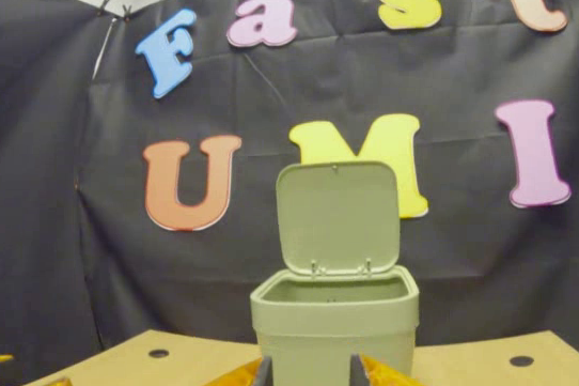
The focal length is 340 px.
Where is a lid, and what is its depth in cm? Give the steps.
Pixel: (334, 197)
Edge pixels: (277, 222), (398, 215)
Apparent size = sqrt((398 - 277)**2 + (222 - 215)**2) = 121 px
True size ~ 19.3 cm
Distance from the camera = focal length * true size / apparent size = 340 * 19.3 / 121 = 54.2 cm
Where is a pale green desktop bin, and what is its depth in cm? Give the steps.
Pixel: (334, 307)
Edge pixels: (251, 305), (418, 305)
Apparent size = 418 - 251 = 167 px
True size ~ 19.1 cm
Distance from the camera = focal length * true size / apparent size = 340 * 19.1 / 167 = 38.9 cm
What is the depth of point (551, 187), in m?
0.696
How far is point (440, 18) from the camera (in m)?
0.792
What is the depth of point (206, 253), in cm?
91.0
